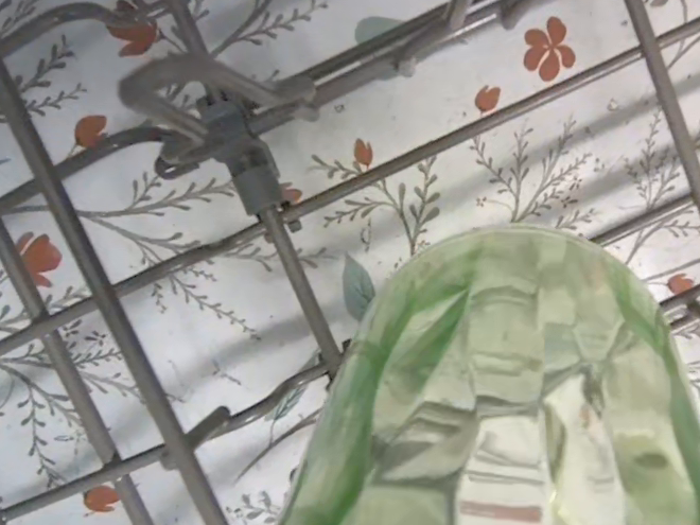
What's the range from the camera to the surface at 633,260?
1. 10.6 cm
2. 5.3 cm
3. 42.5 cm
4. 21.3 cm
4
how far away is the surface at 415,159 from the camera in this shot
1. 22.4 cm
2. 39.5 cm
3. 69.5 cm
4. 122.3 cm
1
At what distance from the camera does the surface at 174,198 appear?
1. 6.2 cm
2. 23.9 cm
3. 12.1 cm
2
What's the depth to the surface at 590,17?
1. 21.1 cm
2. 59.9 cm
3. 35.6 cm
1
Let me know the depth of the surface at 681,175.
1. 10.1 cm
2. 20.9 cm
2
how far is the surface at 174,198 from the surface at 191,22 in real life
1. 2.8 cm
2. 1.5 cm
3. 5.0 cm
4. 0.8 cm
3
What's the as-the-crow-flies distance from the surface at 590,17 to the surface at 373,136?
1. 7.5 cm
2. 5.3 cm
1
